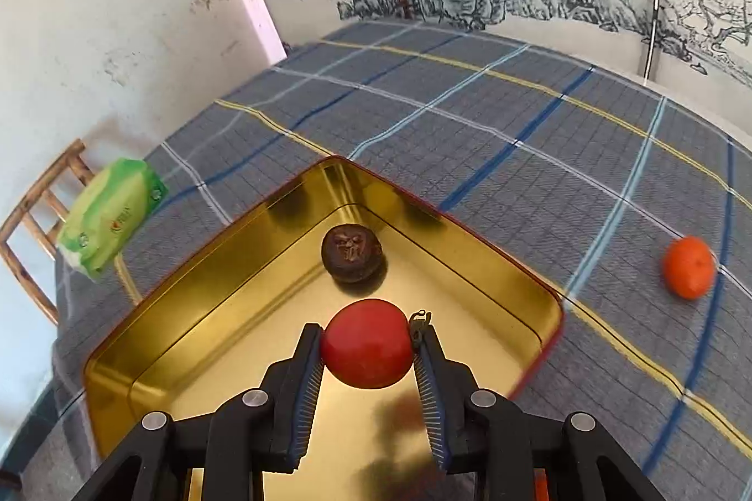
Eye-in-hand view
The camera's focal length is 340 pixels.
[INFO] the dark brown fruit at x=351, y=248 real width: 3.6 cm
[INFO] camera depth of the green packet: 28.7 cm
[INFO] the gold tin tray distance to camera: 22.3 cm
